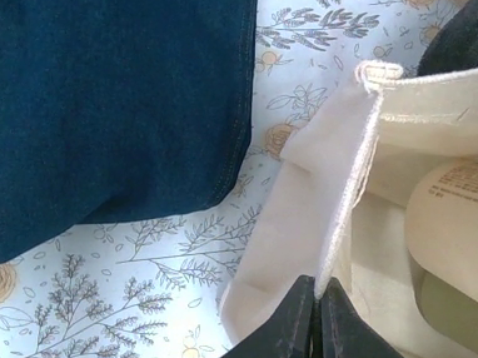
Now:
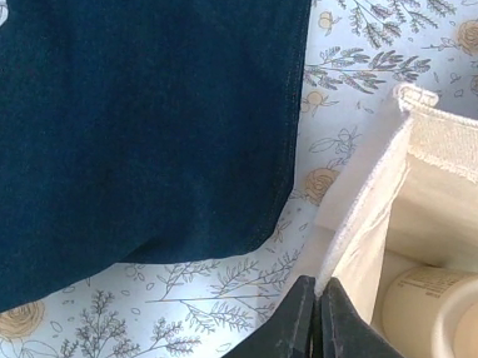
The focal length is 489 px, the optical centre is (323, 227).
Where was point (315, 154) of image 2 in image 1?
[273, 111]
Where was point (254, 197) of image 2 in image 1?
[212, 148]
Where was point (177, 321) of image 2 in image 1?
[147, 279]
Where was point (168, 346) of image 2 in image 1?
[140, 304]
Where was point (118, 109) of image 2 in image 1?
[69, 62]
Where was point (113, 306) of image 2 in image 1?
[84, 268]
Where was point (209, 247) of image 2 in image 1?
[172, 201]
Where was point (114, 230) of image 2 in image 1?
[75, 183]
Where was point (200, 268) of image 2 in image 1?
[167, 227]
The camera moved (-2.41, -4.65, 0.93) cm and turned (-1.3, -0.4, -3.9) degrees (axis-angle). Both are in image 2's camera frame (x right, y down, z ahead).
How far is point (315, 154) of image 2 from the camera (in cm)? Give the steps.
Match in image 1: (273, 111)
Lens distortion: small
With the camera's turn undone = (273, 111) rotated by (1.3, 0.4, 3.9) degrees = (285, 96)
Shift in y = 96 - 154 = -58 px
Pixels from centre = 96 - 227 = -131 px
Depth = (focal length × move down - pixels from centre × move ahead) / shift = (489 × (-4.65) - (-131) × 0.93) / (-58) = (-2273.85 - (-121.83)) / (-58) = -2152.02 / (-58) = 37.1 cm
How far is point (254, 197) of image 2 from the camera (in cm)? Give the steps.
Match in image 1: (212, 148)
Lens distortion: small
With the camera's turn undone = (212, 148) rotated by (1.3, 0.4, 3.9) degrees = (221, 129)
Shift in y = 129 - 197 = -68 px
Pixels from centre = 129 - 227 = -98 px
Depth = (focal length × move down - pixels from centre × move ahead) / shift = (489 × (-4.65) - (-98) × 0.93) / (-68) = (-2273.85 - (-91.14)) / (-68) = -2182.71 / (-68) = 32.1 cm
